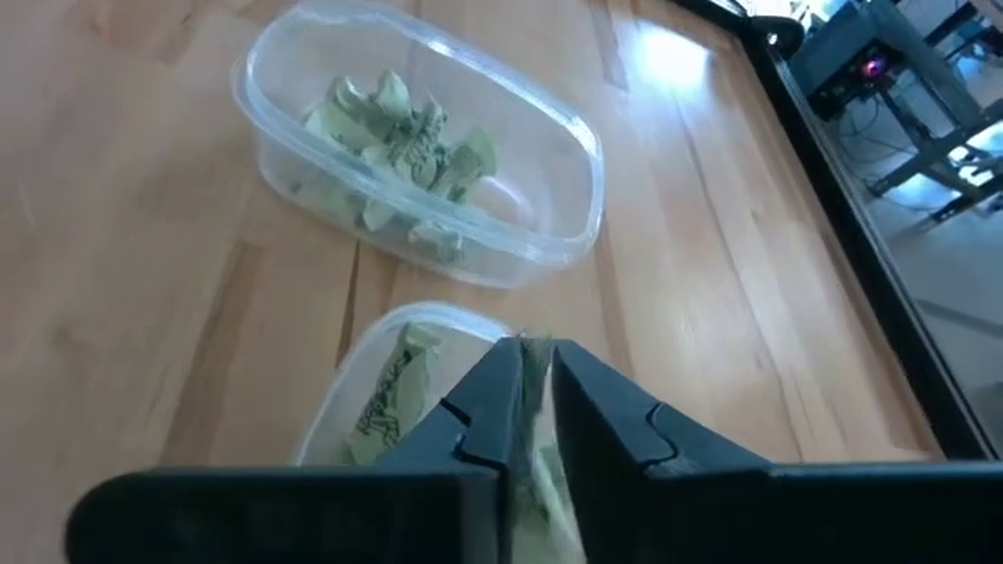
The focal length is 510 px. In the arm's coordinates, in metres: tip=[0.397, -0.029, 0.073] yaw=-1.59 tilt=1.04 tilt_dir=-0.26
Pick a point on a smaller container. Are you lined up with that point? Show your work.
Smaller container: pixel (467, 331)
Where the gripper would land if it went straight down: (435, 474)
Offset right in the picture: about -0.008 m, after correcting for the viewing angle (in raw pixels, the point is right of the landing spot)
Offset up in the picture: about 0.024 m
Picture right, in the arm's axes = (cos(yaw), sin(yaw)) = (cos(-1.59), sin(-1.59)) = (-0.019, -1.000)
Picture up, in the arm's axes = (-sin(yaw), cos(yaw)) = (1.000, -0.019)
Move = offset right * picture right + offset up * picture up = -0.008 * (-0.019, -1.000) + 0.024 * (1.000, -0.019) = (0.024, 0.008) m
Goal = tip + move = (0.397, -0.029) + (0.024, 0.008) = (0.421, -0.021) m
Length of the move = sqrt(0.024^2 + 0.008^2) = 0.025 m
Lined up (within 0.02 m)? 0.025 >= 0.02, so no
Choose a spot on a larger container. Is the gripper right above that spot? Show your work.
Larger container: pixel (329, 39)
Where the gripper would land if it went straight down: (435, 474)
Offset right in the picture: about -0.071 m
Offset up in the picture: about 0.158 m
Picture right, in the arm's axes = (cos(yaw), sin(yaw)) = (cos(-1.59), sin(-1.59)) = (-0.019, -1.000)
Picture up, in the arm's axes = (-sin(yaw), cos(yaw)) = (1.000, -0.019)
Move = offset right * picture right + offset up * picture up = -0.071 * (-0.019, -1.000) + 0.158 * (1.000, -0.019) = (0.159, 0.068) m
Goal = tip + move = (0.397, -0.029) + (0.159, 0.068) = (0.556, 0.039) m
Length of the move = sqrt(0.159^2 + 0.068^2) = 0.173 m
Lined up (within 0.02 m)? 0.173 >= 0.02, so no
